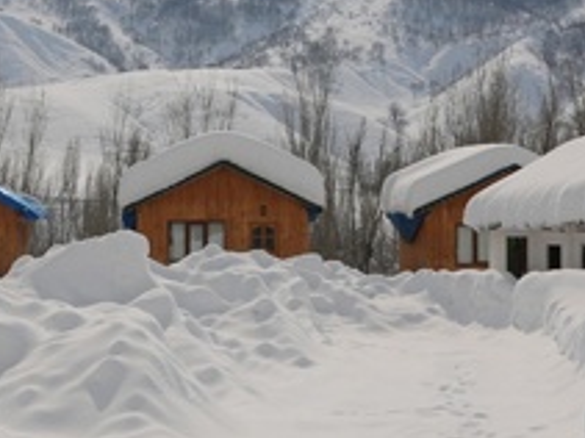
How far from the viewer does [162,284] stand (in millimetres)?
18051

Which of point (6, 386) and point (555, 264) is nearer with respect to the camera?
point (6, 386)

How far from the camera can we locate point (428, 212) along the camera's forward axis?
3777 cm

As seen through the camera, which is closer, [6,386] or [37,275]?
[6,386]

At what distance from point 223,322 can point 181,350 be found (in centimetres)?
330

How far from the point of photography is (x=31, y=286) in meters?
16.6

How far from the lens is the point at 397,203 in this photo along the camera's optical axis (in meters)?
39.1

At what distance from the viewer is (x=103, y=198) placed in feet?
184

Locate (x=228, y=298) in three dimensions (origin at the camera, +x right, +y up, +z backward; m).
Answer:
(-1.02, -1.26, -19.55)

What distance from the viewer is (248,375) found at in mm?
13865

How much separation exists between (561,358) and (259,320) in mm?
4167

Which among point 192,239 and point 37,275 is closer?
point 37,275

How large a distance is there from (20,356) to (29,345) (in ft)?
0.72

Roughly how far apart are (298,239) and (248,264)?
9740mm

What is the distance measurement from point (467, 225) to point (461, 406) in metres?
23.0

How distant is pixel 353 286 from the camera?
27.7m

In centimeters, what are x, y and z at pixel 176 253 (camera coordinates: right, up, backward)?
(-317, -95, -3325)

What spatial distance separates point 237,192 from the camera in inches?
1322

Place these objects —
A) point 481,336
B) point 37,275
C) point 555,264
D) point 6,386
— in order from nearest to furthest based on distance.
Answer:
point 6,386 → point 37,275 → point 481,336 → point 555,264

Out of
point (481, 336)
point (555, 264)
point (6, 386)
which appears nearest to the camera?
point (6, 386)

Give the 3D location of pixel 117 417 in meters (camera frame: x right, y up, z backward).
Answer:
(-1.46, -1.66, -10.20)

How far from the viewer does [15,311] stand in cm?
1374

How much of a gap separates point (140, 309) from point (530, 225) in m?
14.1
